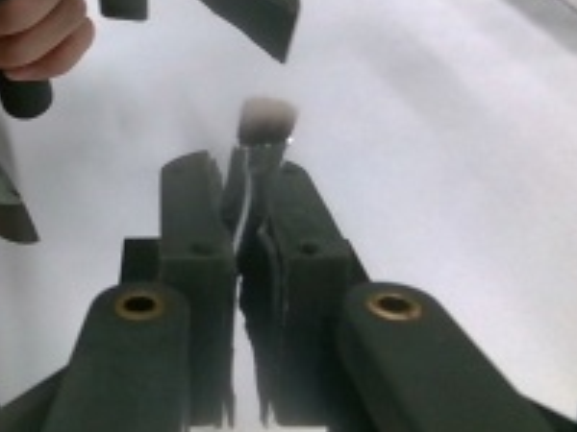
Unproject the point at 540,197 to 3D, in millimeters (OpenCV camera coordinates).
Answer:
(94, -8, 259)

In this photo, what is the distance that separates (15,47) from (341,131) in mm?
151

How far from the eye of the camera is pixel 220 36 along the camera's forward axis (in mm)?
353

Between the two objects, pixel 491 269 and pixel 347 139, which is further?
pixel 347 139

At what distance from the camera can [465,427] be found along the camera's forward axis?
5.7 cm

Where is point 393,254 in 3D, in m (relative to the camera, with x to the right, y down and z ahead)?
(0.039, 0.014, 0.255)

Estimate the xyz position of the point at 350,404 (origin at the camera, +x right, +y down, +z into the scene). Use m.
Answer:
(0.007, 0.021, 0.076)

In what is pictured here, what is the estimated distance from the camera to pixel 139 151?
31.5 cm

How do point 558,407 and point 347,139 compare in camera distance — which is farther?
point 347,139

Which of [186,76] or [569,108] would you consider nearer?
[569,108]

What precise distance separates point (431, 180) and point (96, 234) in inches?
5.94

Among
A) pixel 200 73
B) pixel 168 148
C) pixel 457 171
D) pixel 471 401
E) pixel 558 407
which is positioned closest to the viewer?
pixel 471 401

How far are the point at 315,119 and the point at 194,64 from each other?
0.086 m

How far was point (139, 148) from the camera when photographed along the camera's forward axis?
1.035 ft

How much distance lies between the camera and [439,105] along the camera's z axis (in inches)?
11.56

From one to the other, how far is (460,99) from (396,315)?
237 mm

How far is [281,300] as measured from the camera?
8.0cm

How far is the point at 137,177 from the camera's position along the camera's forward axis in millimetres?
304

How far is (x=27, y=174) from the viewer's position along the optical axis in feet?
1.053

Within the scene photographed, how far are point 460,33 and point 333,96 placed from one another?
0.225ft

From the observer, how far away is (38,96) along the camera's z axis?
0.241 metres

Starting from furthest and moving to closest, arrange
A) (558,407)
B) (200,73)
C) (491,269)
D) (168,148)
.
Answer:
(200,73) → (168,148) → (491,269) → (558,407)
